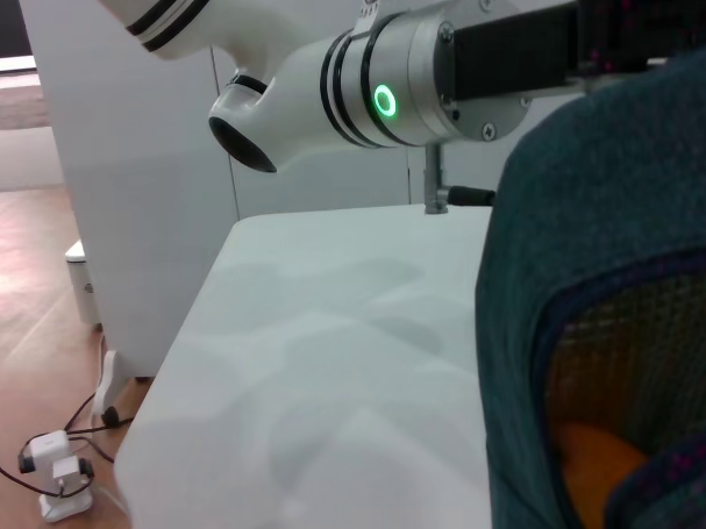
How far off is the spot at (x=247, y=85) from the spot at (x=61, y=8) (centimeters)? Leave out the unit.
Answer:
124.5
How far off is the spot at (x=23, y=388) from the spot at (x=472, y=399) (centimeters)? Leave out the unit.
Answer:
180.9
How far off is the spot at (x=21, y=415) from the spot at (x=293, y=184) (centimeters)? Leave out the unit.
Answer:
92.8
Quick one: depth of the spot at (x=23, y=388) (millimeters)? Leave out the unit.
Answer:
1897
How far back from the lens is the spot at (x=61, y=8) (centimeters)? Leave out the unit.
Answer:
145.0
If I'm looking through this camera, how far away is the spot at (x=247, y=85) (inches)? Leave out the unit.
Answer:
15.9
